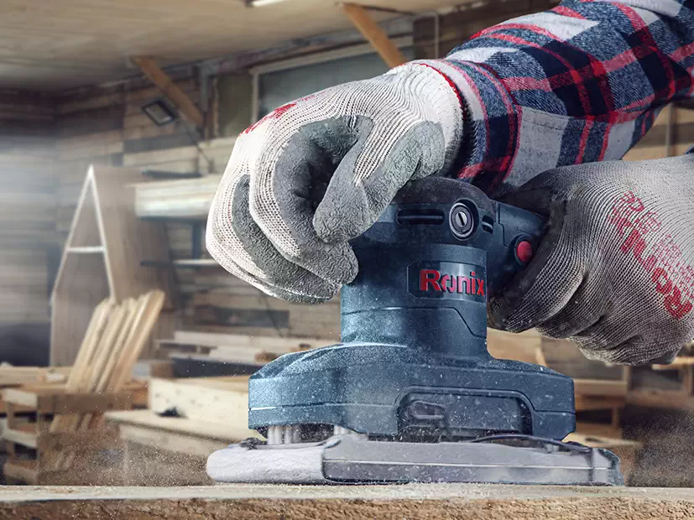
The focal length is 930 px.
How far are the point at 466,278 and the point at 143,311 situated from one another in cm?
400

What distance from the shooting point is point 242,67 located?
5364 millimetres

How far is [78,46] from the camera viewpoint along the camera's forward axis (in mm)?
5268

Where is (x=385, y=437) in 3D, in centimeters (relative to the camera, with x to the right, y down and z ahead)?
(3, 14, 72)

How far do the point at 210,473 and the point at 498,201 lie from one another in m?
0.37

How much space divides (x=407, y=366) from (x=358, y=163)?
167 millimetres

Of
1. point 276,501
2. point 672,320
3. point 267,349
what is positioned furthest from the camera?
point 267,349

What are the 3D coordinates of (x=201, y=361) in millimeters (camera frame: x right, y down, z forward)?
(-786, 552, 5031)

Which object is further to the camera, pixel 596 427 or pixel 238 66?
pixel 238 66

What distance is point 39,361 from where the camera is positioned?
7.10m

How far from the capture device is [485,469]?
714 mm

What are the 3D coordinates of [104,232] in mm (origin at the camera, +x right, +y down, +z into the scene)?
(-1370, -154, 5254)

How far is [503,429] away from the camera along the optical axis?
776 millimetres

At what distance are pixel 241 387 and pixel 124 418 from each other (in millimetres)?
557

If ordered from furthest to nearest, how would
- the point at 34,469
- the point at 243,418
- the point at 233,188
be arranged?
the point at 34,469 → the point at 243,418 → the point at 233,188

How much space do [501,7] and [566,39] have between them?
325cm

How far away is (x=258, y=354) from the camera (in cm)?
423

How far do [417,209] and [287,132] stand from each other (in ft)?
0.45

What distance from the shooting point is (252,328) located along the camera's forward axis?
5.50 metres

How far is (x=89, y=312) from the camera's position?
19.8 feet

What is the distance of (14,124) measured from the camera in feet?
23.0

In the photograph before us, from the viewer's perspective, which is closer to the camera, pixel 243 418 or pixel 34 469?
pixel 243 418

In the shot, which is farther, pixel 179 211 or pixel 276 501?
pixel 179 211
